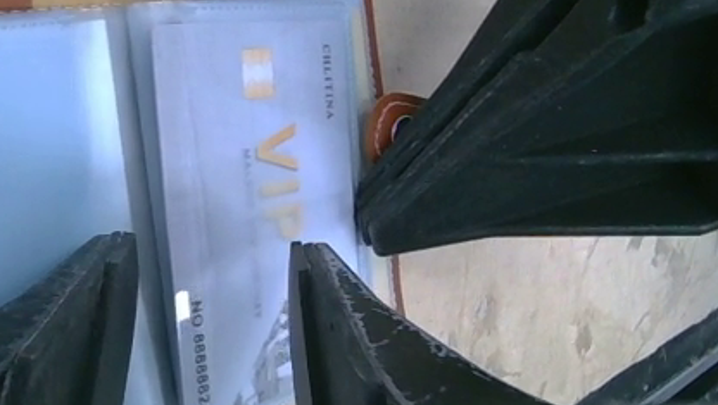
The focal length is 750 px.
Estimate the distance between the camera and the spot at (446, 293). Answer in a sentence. Its depth is about 250 mm.
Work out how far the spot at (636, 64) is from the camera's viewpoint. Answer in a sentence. Its depth is about 160 mm.
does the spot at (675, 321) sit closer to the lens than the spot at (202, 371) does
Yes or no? No
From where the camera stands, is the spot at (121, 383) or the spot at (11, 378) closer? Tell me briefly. Going with the spot at (11, 378).
